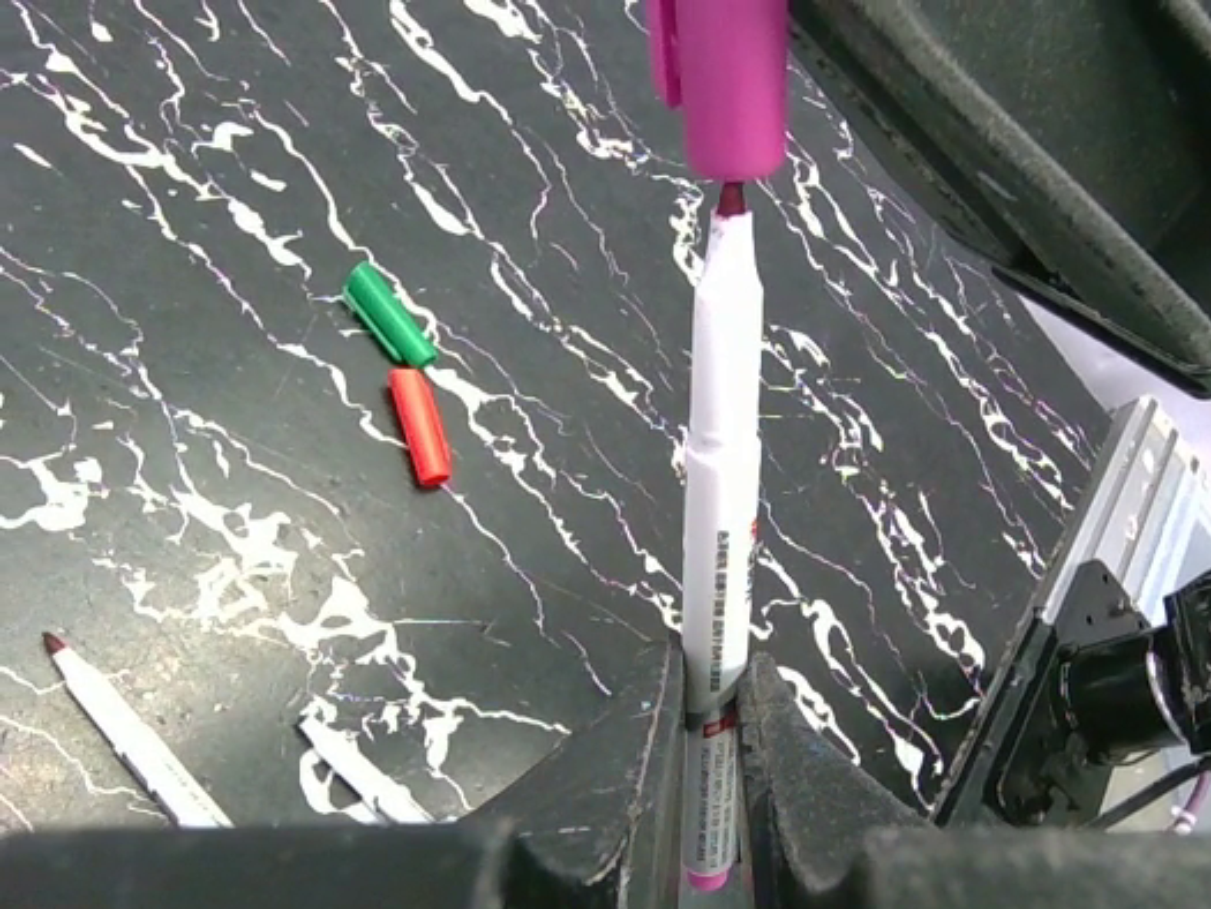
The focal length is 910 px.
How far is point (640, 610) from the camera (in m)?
0.36
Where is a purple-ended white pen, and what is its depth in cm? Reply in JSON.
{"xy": [716, 485], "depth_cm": 11.6}
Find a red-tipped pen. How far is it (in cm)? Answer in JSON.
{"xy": [128, 727], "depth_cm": 24.5}
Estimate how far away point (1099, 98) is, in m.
0.10
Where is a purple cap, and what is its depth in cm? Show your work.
Position in the image: (720, 81)
Opposite edges: (658, 93), (785, 93)
Size in pixels = 785 - 658 = 127 px
Real size ≈ 1.3 cm
Depth = focal length * real size / size in pixels = 910 * 1.3 / 127 = 9.3 cm
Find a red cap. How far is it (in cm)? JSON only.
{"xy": [420, 427], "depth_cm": 32.0}
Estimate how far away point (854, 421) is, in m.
0.48
